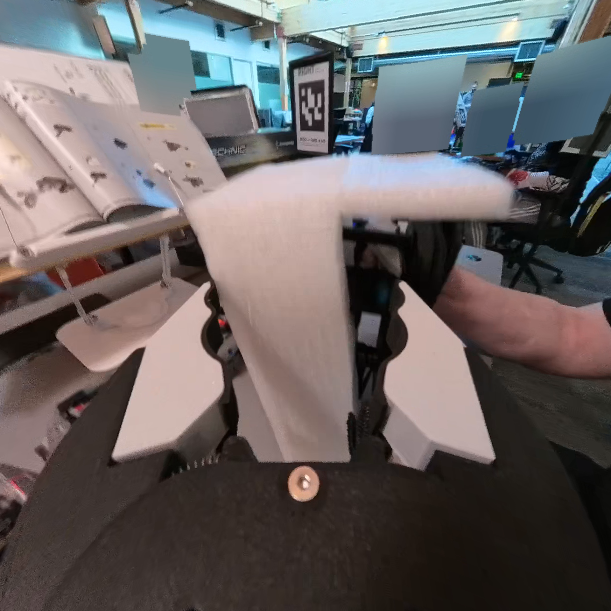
Which is at a greater distance from the camera, pixel x=582, y=157 or pixel x=401, y=212? Pixel x=582, y=157.
Pixel x=582, y=157 and pixel x=256, y=161: distance? Around 66.9 inches.
From the camera's point of view, is pixel x=223, y=354 or pixel x=362, y=364 farther away? Pixel x=223, y=354.
how far away is pixel x=609, y=441 from the camera in this shot Around 40.7 inches.
Estimate the camera's range to pixel x=256, y=161. Around 24.9 inches.
How much distance separates the camera from pixel x=464, y=200? Around 3.6 inches.
If you stretched a string from pixel x=362, y=364 straight to pixel x=464, y=200, how long would it be? Around 6.6 inches.
